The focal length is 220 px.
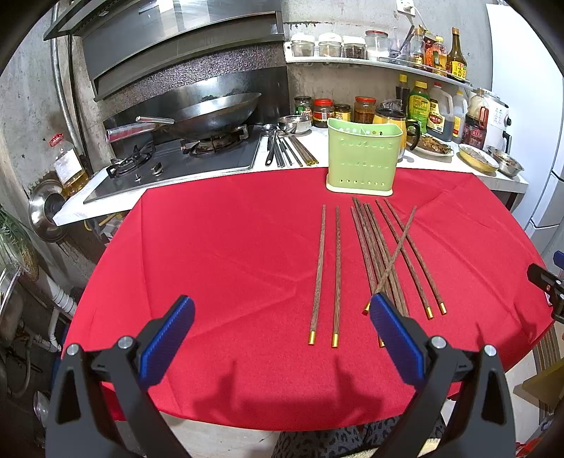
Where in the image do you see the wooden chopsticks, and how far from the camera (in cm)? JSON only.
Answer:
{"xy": [373, 254], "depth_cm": 29.3}

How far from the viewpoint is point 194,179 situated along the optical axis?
52.2 centimetres

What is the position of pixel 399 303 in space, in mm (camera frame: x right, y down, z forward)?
(145, 82, 230)

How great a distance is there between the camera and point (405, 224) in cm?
33.6

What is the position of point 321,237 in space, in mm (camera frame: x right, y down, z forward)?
(61, 1, 328)

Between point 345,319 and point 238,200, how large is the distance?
0.981 ft

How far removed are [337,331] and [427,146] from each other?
2.161 feet

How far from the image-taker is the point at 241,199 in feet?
1.40

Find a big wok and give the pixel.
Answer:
(215, 109)

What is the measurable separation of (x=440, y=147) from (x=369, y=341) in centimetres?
68.4

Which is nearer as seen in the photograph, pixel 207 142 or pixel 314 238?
pixel 314 238

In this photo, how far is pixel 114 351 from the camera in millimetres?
54

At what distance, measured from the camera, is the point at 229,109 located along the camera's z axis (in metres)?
0.49

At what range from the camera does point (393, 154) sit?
0.34 meters

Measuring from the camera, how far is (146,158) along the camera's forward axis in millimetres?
702

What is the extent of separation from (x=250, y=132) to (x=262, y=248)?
1.893ft

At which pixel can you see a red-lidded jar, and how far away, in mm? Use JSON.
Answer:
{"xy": [323, 112], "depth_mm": 709}

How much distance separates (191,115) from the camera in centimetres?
67.9

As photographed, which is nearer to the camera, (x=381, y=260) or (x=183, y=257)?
(x=381, y=260)

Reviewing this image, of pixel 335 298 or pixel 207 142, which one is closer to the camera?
pixel 335 298
